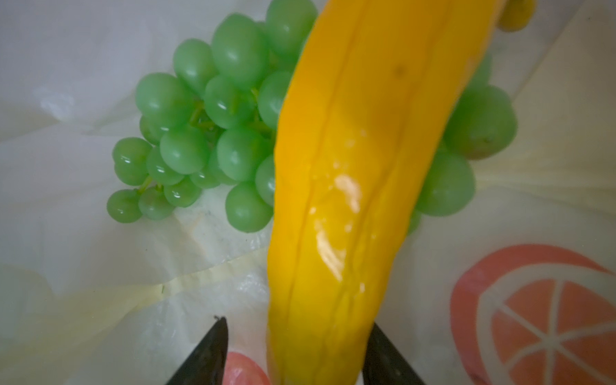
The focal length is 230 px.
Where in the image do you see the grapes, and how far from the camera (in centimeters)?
[191,125], 9.4 centimeters

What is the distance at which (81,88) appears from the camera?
0.166 meters

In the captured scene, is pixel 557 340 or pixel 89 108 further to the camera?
pixel 89 108

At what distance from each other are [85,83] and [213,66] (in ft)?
0.511

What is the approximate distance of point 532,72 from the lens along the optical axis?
108 millimetres

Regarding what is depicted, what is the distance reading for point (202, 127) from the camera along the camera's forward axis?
0.319 ft

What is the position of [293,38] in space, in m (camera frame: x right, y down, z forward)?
(-0.005, -0.047, 0.077)

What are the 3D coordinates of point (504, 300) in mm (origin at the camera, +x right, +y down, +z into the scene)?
(82, 42, 101)

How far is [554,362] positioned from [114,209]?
0.214 meters

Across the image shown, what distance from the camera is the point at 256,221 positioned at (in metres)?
0.091

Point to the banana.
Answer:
(345, 196)

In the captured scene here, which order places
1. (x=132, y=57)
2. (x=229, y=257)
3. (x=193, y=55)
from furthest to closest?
(x=132, y=57)
(x=229, y=257)
(x=193, y=55)

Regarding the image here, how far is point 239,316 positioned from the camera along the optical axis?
0.122 m

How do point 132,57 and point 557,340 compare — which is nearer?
point 557,340

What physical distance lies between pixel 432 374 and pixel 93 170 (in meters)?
0.233

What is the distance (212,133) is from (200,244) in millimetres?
65

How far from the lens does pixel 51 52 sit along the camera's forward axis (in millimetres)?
177

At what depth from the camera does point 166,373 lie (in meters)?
0.127

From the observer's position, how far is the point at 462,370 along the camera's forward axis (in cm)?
10.1
